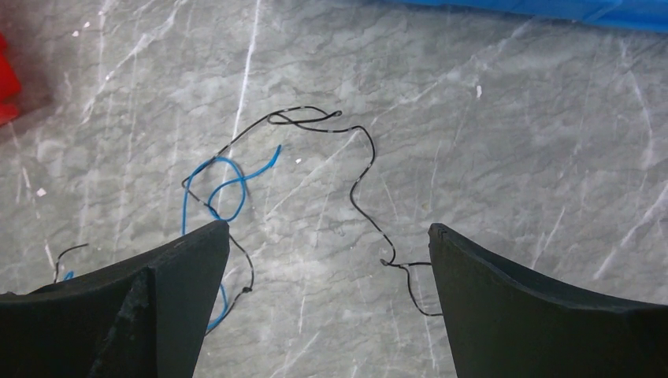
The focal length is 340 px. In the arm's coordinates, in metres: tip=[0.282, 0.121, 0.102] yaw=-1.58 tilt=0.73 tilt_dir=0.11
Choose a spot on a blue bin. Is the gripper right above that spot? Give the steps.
Blue bin: at (627, 19)
Going straight down, the gripper lands at: (347, 194)
Gap right in the image ≈ 0.155 m
Gap up in the image ≈ 0.103 m
Image right, in the arm's axes = (cos(yaw), sin(yaw)) = (cos(-1.58), sin(-1.58)) = (-0.009, -1.000)
Image up, in the arm's axes = (-sin(yaw), cos(yaw)) = (1.000, -0.009)
Move = gap right × image right + gap up × image up = 0.155 × (-0.009, -1.000) + 0.103 × (1.000, -0.009) = (0.102, -0.156) m
Target = tip + move = (0.282, 0.121) + (0.102, -0.156) = (0.384, -0.035) m
Distance to move = √(0.102² + (-0.156)²) = 0.186 m
Lined up (within 0.02 m)? 0.186 ≥ 0.02, so no
